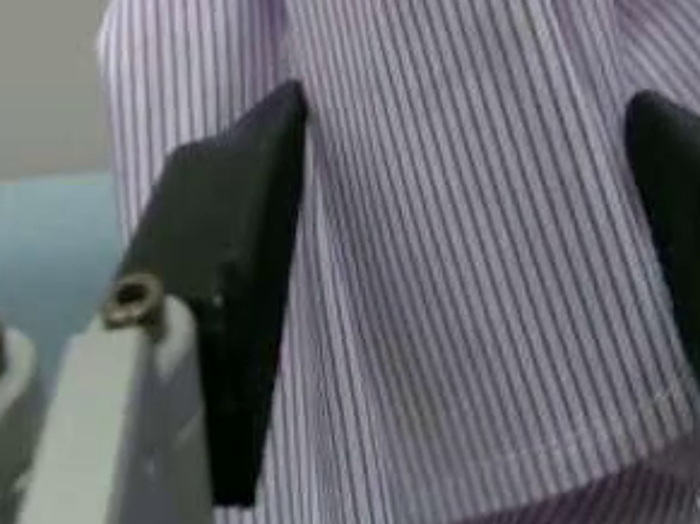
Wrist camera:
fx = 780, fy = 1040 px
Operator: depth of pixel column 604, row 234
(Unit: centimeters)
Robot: 13.2 centimeters.
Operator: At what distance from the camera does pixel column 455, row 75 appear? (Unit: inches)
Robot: 5.4 inches.
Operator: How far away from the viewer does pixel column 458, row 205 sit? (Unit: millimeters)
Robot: 139 millimeters.
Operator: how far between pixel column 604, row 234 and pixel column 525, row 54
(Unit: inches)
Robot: 1.1 inches.
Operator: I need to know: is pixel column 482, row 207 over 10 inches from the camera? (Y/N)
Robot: N.
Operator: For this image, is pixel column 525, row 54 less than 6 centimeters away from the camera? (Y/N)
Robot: N.
